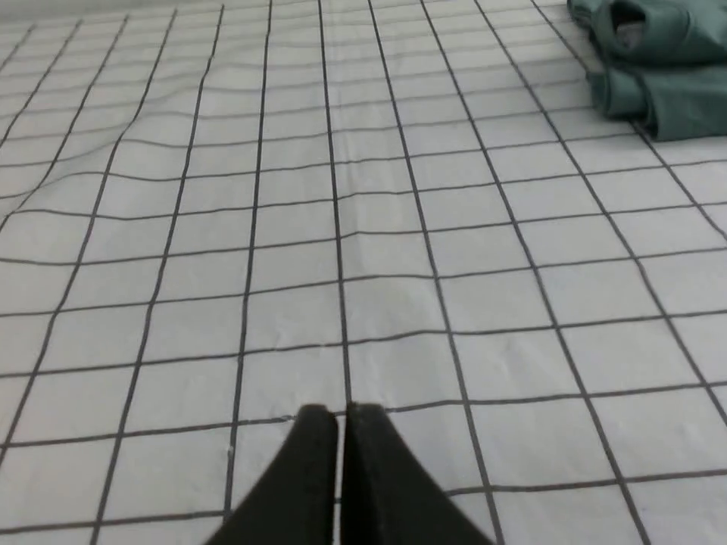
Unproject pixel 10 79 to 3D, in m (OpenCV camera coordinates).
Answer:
(-0.298, -0.164, 0.570)

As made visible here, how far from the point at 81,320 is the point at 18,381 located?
0.043 m

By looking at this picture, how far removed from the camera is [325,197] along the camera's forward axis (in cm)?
40.8

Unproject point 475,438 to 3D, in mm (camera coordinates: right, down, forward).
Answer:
(44, 66, 272)

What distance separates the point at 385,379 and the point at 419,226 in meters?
0.114

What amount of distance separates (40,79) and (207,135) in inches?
7.70

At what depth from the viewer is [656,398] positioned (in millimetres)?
283

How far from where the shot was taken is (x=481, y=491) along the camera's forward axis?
0.832 ft

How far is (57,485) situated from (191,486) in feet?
0.176

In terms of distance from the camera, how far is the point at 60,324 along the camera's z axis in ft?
1.097

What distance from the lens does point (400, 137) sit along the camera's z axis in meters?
0.458

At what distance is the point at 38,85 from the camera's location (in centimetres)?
55.9

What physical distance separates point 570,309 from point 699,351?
0.055 meters

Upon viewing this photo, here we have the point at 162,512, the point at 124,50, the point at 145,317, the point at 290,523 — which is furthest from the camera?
the point at 124,50

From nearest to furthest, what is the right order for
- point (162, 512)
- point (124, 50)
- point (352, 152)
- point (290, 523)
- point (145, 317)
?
1. point (290, 523)
2. point (162, 512)
3. point (145, 317)
4. point (352, 152)
5. point (124, 50)

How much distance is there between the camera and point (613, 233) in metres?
0.369

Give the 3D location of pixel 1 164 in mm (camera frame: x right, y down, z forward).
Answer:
(-249, -74, 462)

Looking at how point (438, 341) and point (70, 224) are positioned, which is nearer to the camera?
point (438, 341)

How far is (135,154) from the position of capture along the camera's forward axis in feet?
1.483

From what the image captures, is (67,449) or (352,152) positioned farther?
(352,152)

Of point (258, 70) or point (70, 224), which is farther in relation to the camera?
point (258, 70)

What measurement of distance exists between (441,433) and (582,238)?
149 mm

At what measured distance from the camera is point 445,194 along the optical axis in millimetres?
404
